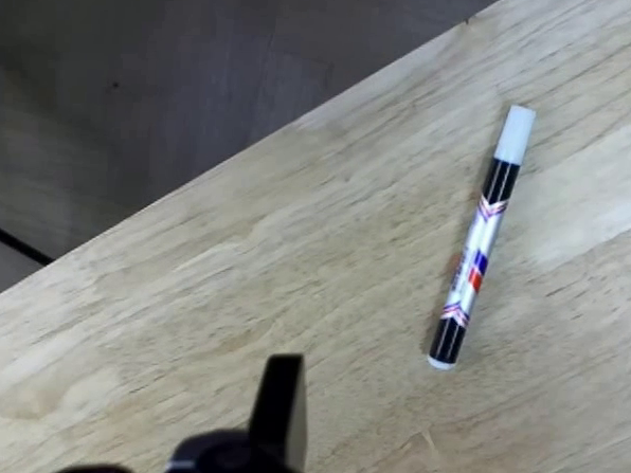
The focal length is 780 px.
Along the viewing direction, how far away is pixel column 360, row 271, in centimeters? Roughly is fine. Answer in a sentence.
Looking through the camera, pixel column 360, row 271 is about 43 cm away.
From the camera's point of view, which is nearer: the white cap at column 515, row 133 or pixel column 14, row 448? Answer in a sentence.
Between the white cap at column 515, row 133 and pixel column 14, row 448, the lens is nearest to the white cap at column 515, row 133.
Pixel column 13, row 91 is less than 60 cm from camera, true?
No.
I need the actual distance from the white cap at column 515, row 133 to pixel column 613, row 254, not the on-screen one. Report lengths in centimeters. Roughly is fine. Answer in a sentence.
Going straight from the white cap at column 515, row 133 to pixel column 613, row 254 covers 9 cm.
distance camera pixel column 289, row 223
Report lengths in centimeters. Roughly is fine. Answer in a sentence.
The camera is separated from pixel column 289, row 223 by 43 cm.
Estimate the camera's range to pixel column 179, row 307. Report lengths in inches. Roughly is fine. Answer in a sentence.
Pixel column 179, row 307 appears at a camera distance of 18 in.
